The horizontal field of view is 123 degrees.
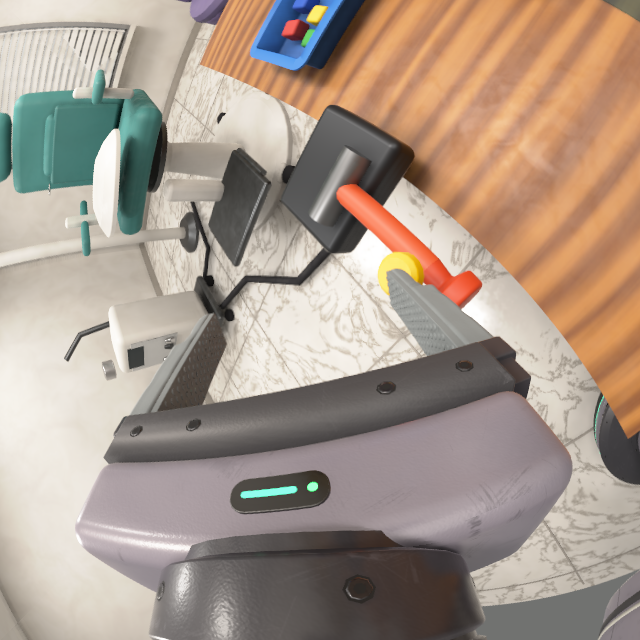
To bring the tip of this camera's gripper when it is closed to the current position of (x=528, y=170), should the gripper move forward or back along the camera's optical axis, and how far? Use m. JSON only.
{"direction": "forward", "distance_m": 0.043}

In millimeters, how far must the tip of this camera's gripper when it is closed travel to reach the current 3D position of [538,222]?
259

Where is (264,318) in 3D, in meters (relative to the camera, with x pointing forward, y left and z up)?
(1.955, 0.370, 0.010)

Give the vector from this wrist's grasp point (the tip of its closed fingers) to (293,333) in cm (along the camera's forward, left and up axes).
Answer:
(158.5, 14.8, -8.8)

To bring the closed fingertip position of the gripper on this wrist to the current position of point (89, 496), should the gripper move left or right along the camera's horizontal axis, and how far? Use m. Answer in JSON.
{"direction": "left", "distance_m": 0.046}

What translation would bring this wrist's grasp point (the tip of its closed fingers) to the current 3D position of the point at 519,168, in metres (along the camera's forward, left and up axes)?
(0.049, -0.221, 0.152)

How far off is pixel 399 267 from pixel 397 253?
0.036ft

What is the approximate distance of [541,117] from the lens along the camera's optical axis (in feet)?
0.647

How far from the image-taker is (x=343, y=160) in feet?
0.910

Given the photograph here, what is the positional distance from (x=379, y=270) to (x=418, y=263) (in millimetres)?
30

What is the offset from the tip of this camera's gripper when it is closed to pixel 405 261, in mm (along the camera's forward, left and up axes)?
(19, -72, 35)

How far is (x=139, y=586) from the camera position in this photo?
141.5cm

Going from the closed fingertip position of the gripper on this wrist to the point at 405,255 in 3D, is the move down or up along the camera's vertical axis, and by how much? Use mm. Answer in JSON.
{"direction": "up", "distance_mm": 40}

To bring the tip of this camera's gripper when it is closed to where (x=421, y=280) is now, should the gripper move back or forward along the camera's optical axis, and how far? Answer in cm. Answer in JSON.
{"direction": "forward", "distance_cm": 2.3}

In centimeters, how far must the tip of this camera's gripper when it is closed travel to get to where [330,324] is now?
135.8

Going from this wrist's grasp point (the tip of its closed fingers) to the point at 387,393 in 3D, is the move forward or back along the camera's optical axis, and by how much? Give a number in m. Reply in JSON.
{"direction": "back", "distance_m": 0.119}

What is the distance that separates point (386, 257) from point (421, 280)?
31 millimetres

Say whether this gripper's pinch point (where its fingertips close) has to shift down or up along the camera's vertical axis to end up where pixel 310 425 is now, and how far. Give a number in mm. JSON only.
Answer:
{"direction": "down", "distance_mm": 30}

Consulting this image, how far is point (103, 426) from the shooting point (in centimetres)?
220.9

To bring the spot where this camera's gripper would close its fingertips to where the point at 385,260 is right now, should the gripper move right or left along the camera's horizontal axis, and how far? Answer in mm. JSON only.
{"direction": "right", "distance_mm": 60}
